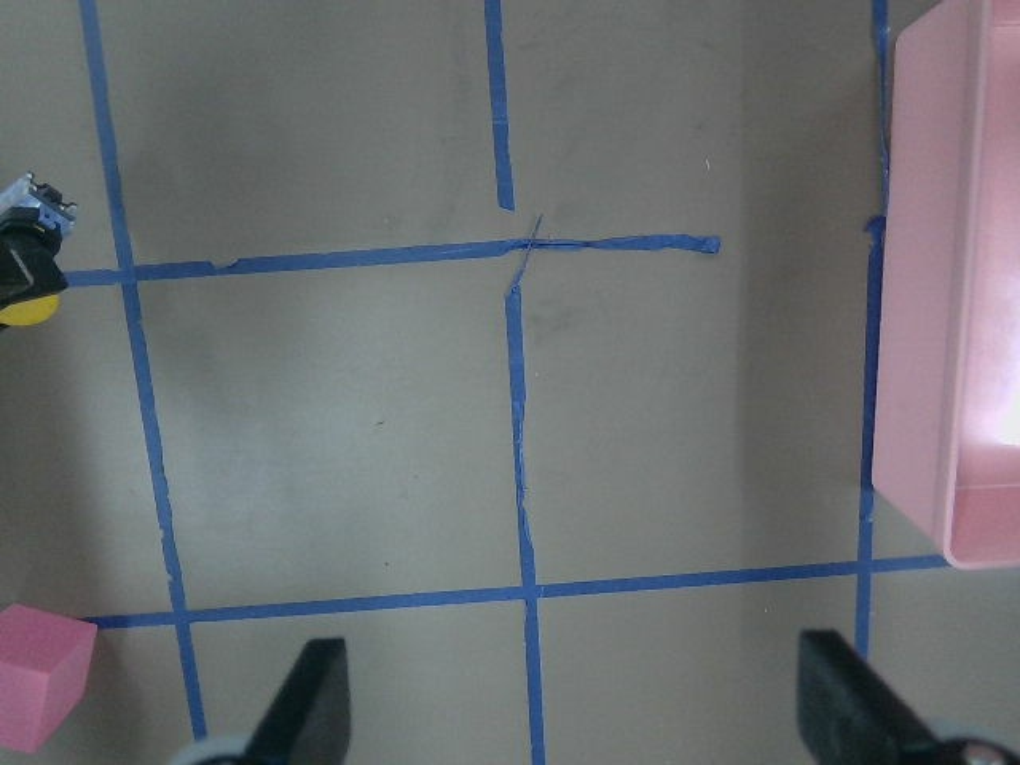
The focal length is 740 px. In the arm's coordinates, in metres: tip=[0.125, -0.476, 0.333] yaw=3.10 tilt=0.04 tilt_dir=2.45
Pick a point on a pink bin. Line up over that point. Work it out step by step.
Pink bin: pixel (947, 415)
Where the gripper would land: (519, 408)
Offset right in the picture ≈ 0.230 m
Offset up in the picture ≈ 0.006 m
Picture right, in the arm's axes = (cos(yaw), sin(yaw)) = (cos(3.10), sin(3.10)) = (-0.999, 0.042)
Picture up, in the arm's axes = (-sin(yaw), cos(yaw)) = (-0.042, -0.999)
Move = offset right * picture right + offset up * picture up = 0.230 * (-0.999, 0.042) + 0.006 * (-0.042, -0.999) = (-0.230, 0.004) m
Goal = tip + move = (0.125, -0.476) + (-0.230, 0.004) = (-0.105, -0.472) m
Distance to move = sqrt((-0.230)^2 + 0.004^2) = 0.230 m
Already lined up (within 0.02 m)? 0.230 >= 0.02, so no
